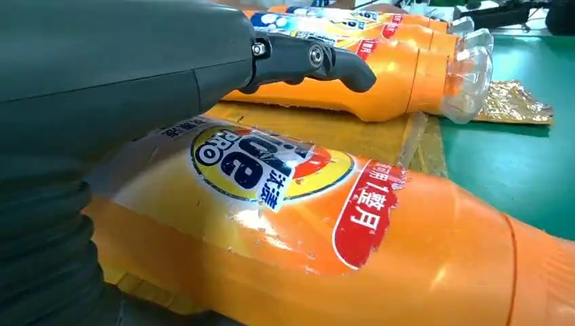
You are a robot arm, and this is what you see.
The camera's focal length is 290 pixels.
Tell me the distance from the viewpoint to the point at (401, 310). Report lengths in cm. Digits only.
8
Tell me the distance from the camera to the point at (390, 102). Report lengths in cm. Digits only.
21
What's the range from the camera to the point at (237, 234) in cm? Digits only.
9
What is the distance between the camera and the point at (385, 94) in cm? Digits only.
21
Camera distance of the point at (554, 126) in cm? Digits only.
21
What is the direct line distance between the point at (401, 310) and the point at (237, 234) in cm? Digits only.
5
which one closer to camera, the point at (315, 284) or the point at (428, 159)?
point at (315, 284)
